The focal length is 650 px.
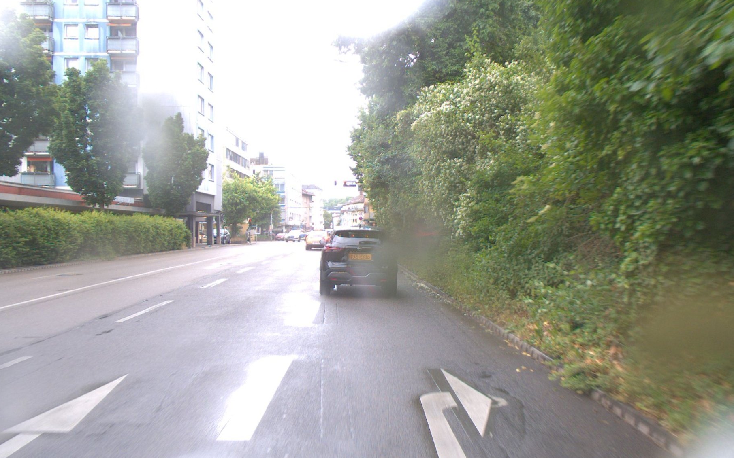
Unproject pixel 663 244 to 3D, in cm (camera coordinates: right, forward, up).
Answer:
(271, 593, -14)

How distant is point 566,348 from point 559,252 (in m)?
3.92

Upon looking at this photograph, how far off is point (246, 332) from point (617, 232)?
18.2 feet

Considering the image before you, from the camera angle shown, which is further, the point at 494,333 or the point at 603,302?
the point at 494,333

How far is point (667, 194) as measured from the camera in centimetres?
567

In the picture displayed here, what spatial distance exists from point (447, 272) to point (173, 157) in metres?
39.2

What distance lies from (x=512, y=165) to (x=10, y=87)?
2046 centimetres

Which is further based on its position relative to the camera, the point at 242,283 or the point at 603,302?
the point at 242,283

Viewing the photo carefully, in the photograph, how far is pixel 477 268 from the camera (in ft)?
38.2

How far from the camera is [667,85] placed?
4.59 metres

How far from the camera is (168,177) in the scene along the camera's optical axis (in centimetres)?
5115

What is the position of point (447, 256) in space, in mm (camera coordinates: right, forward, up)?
(2311, 18756, -763)

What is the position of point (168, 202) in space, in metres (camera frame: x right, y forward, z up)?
(-15.73, 52.11, 2.04)

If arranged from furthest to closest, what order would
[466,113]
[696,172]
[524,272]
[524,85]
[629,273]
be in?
[466,113] > [524,85] > [524,272] > [629,273] > [696,172]

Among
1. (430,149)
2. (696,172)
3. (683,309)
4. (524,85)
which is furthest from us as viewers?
(430,149)

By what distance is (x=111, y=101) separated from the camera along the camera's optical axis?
128 feet

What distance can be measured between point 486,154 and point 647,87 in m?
10.2

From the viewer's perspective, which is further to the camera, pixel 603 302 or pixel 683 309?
pixel 603 302

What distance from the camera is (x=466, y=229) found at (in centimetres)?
1385

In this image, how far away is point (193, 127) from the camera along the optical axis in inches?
2247

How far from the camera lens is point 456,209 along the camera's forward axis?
14.5 meters

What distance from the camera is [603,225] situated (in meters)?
6.78

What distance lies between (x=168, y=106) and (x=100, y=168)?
65.3 feet
